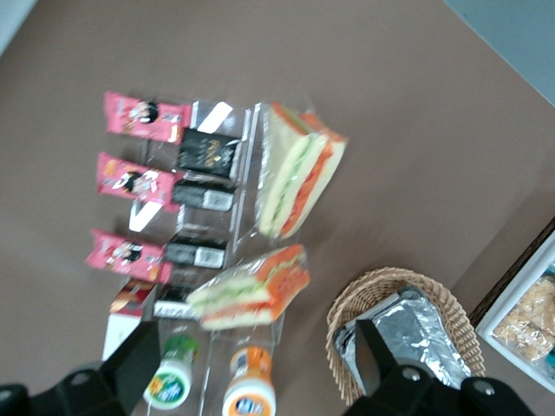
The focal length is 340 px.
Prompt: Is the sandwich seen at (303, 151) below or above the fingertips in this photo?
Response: above

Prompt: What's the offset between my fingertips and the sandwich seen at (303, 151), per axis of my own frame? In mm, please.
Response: 28 millimetres to the right; 85 millimetres up; 144 millimetres forward

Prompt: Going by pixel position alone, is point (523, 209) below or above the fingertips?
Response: above

